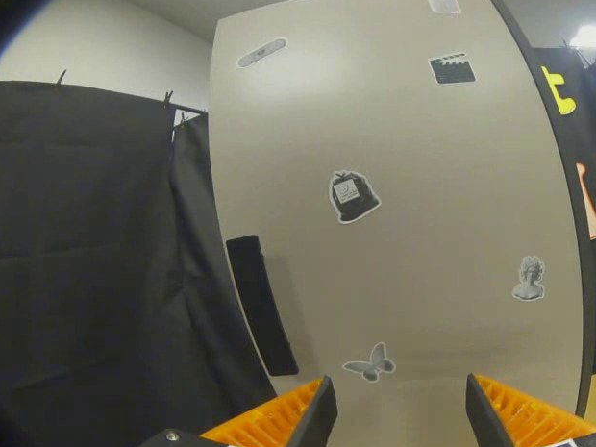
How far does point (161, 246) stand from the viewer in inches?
40.77

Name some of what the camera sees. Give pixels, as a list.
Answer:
- butterfly sticker [374,365]
- dark handle [260,306]

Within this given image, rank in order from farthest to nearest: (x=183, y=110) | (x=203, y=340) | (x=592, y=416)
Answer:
(x=183, y=110), (x=203, y=340), (x=592, y=416)

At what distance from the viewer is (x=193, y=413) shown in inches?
32.11

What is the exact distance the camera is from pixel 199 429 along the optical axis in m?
0.792

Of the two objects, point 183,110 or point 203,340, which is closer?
point 203,340

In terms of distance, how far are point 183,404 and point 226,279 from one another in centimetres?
50.5

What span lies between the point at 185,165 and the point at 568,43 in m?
1.808

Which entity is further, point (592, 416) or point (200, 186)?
point (200, 186)

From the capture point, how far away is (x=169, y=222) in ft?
3.607

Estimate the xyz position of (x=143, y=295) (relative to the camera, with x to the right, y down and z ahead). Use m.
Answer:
(-0.524, 0.241, 0.918)

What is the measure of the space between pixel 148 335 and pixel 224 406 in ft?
1.206

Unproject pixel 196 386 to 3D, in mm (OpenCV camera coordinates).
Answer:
(-386, 580, 877)

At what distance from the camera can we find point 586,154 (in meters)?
0.720

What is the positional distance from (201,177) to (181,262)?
360mm

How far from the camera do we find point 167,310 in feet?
3.128

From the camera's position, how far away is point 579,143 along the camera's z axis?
736 millimetres

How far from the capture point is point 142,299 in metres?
0.909
